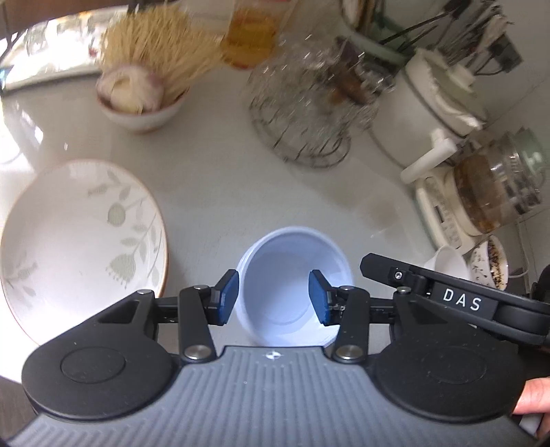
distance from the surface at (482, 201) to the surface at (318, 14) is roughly 43.9 centimetres
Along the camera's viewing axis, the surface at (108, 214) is 21.7 centimetres out.
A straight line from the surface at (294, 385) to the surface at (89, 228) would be 25.1 centimetres long.
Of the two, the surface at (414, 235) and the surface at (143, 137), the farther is the surface at (414, 235).
